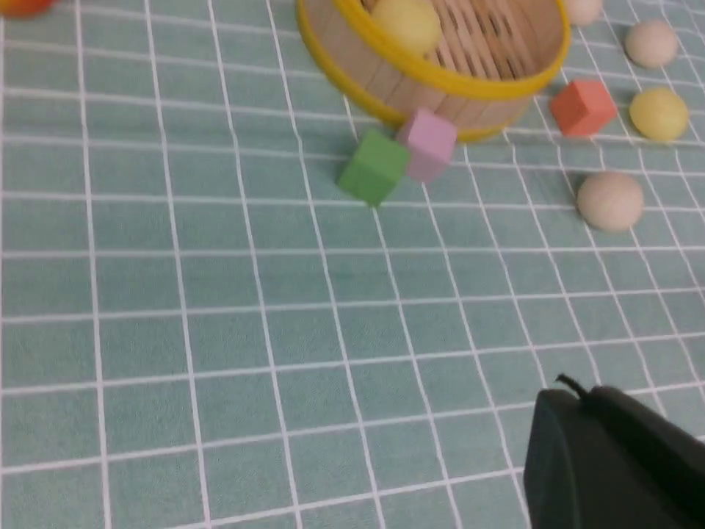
**Range to the basket near (434, 76) in metres?**
0.460 m

**The basket near (434, 76) is how far from the point at (644, 380) in metres?**
0.263 m

**What's the depth to the point at (309, 358) in metres?**
0.395 m

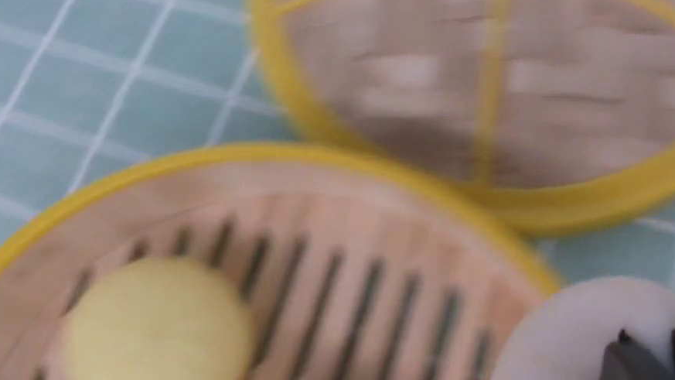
**Range to the point at (19, 66) in metres?**
0.380 m

**The point at (271, 176) is how far from the point at (115, 100) in metres?**
0.145 m

**What's the depth to the point at (635, 102) in metres?**
0.255 m

